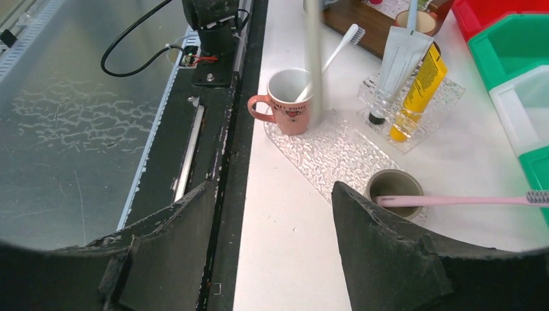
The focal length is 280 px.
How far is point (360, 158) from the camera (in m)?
0.417
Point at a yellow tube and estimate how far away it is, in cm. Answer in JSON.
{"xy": [433, 70], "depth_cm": 31.3}
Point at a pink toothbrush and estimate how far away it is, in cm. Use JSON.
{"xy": [536, 197], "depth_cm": 23.7}
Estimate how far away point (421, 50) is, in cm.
32.5
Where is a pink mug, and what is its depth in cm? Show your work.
Location: (289, 81)
Endpoints: (250, 97), (309, 103)
Size in the image = sqrt((309 - 250)^2 + (103 - 97)^2) = 59 px
Physical size ≈ 8.4 cm
Depth = focal length * physical size / size in the image = 280 * 8.4 / 59 = 39.9 cm
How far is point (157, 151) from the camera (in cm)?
43.4
